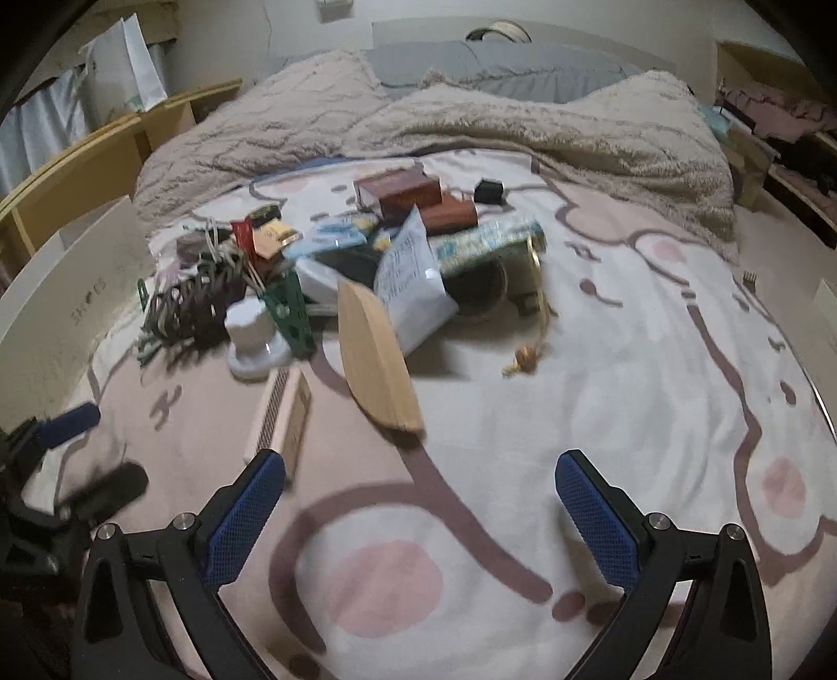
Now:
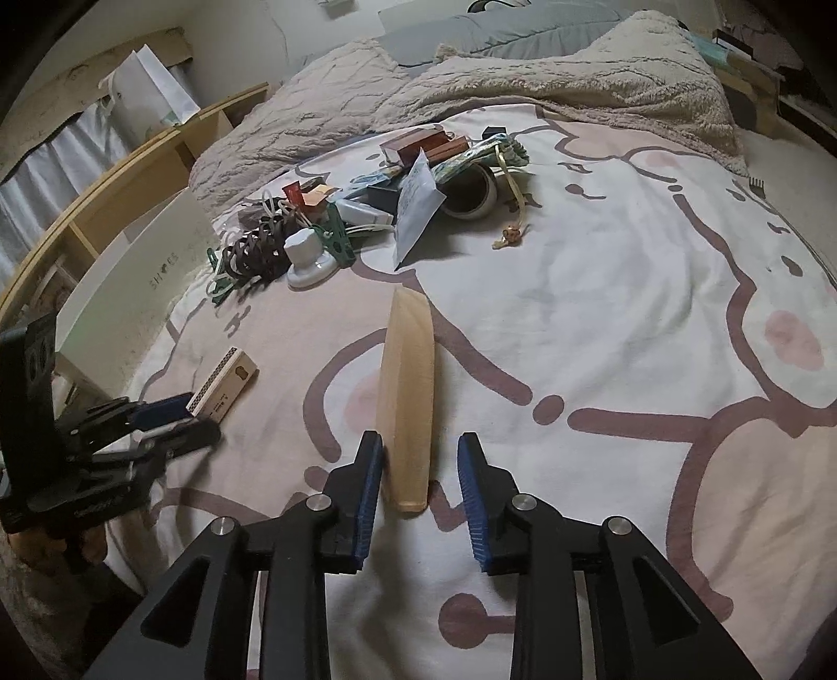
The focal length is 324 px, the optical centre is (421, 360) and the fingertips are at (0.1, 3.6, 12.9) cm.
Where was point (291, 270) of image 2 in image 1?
[232, 351]
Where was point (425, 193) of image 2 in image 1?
[428, 290]
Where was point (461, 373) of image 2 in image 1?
[469, 564]
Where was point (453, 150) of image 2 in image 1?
[455, 219]
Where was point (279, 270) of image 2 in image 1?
[217, 334]
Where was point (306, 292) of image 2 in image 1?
[251, 390]
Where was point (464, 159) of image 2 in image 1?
[484, 248]
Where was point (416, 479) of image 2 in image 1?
out of view
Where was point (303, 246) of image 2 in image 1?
[249, 328]
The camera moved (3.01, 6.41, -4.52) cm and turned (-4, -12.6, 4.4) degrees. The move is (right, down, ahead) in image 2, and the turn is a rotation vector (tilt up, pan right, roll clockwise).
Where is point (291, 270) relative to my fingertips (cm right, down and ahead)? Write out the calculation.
Same point in image 1: (232, 351)
Lens distortion: too large to triangulate
Depth by eye ≈ 25.0 cm
Right of the camera ≈ -11.0 cm
Down from the camera ≈ -7.6 cm
From the fingertips = (right, down, depth) - fingertips = (-11.0, -7.6, 25.0) - (0.1, 3.6, 12.9) = (-11.1, -11.2, 12.1) cm
Would closing now pinch that exact spot? no
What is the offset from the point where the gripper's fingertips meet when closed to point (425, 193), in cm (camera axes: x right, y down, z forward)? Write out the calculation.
Same point in image 1: (428, 290)
Lens distortion: too large to triangulate
Depth by eye ≈ 19.1 cm
Right of the camera ≈ 0.3 cm
Down from the camera ≈ -10.9 cm
From the fingertips = (right, down, depth) - fingertips = (0.3, -10.9, 19.1) - (0.1, 3.6, 12.9) = (0.2, -14.5, 6.2) cm
Would closing now pinch that exact spot? no
